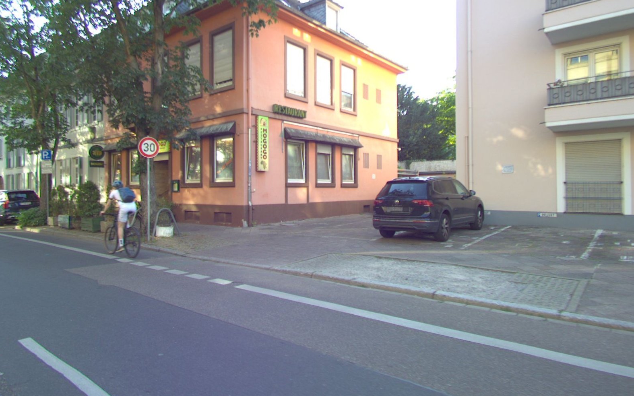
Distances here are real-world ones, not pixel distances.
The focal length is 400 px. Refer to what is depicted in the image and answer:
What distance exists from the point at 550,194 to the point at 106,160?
2039cm

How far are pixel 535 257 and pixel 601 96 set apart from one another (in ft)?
18.6

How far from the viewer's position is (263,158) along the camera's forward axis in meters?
14.9

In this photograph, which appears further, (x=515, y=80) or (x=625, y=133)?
(x=515, y=80)

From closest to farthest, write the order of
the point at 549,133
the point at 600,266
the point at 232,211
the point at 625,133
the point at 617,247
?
the point at 600,266, the point at 617,247, the point at 625,133, the point at 549,133, the point at 232,211

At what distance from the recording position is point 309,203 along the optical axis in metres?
17.4

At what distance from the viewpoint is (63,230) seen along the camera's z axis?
15.2 m

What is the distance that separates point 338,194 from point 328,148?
86.9 inches

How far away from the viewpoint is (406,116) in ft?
123

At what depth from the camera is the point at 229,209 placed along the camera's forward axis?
584 inches

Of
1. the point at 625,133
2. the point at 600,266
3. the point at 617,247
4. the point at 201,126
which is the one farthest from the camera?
the point at 201,126

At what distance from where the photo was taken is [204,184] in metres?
15.7

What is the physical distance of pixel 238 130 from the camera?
1448cm

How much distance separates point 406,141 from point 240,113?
25.0 metres

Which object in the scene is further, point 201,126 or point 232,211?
point 201,126

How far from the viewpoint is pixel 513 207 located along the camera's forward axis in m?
13.5

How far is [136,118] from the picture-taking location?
456 inches

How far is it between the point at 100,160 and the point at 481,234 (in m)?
19.3

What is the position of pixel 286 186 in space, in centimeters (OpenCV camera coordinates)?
(-125, -47, 1619)

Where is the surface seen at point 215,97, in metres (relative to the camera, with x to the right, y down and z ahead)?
(-3.95, -3.78, 15.24)

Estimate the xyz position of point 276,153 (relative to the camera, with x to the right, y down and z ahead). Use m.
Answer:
(-1.62, -1.73, 15.72)

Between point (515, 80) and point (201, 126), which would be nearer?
point (515, 80)

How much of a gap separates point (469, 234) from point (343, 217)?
793 cm
